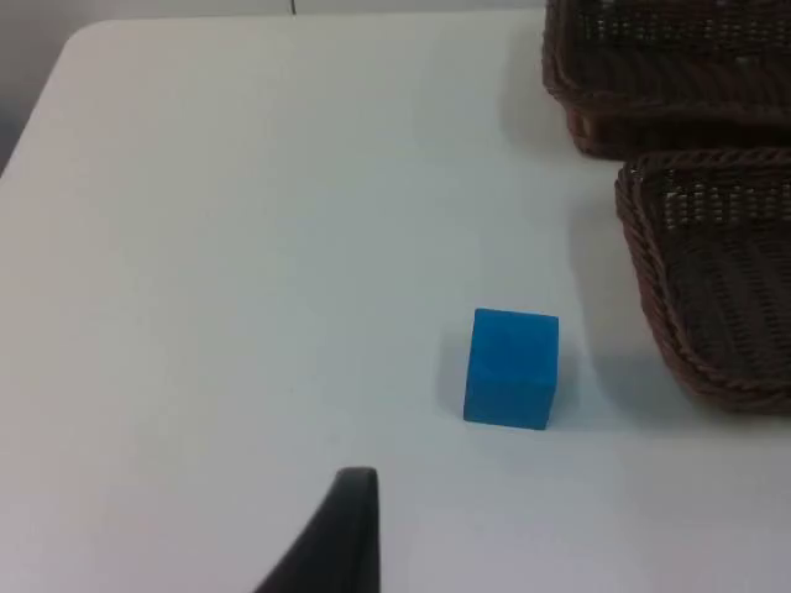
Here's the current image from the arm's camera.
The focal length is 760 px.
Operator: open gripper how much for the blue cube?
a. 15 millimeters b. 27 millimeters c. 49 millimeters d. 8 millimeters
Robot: c. 49 millimeters
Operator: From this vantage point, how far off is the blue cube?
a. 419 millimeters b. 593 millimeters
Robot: a. 419 millimeters
